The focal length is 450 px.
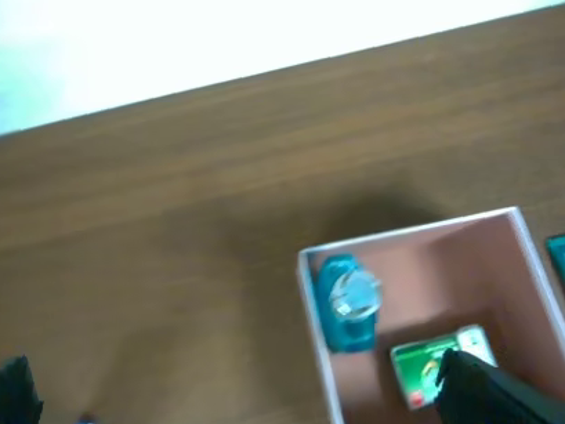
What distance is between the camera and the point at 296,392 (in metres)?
0.447

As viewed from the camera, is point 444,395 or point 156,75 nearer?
point 444,395

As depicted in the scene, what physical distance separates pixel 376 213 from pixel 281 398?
0.722 ft

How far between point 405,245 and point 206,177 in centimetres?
23.3

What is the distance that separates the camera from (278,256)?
0.491 metres

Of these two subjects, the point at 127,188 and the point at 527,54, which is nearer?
the point at 127,188

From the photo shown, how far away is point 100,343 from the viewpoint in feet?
1.517

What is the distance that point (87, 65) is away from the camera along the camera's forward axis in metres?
0.483

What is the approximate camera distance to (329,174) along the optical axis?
1.708ft

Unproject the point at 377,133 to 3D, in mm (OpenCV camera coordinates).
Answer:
(110, -92, 537)

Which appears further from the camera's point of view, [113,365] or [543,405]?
[113,365]

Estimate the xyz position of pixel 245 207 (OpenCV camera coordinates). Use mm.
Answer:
(-43, -5, 509)

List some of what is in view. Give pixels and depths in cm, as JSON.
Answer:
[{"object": "container", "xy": [408, 301], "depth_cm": 47.4}]

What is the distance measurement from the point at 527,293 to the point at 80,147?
19.91 inches

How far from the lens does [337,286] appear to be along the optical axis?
0.304 metres

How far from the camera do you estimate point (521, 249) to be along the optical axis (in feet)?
1.332

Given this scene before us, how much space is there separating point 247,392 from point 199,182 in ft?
0.775

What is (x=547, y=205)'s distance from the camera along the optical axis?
0.508m
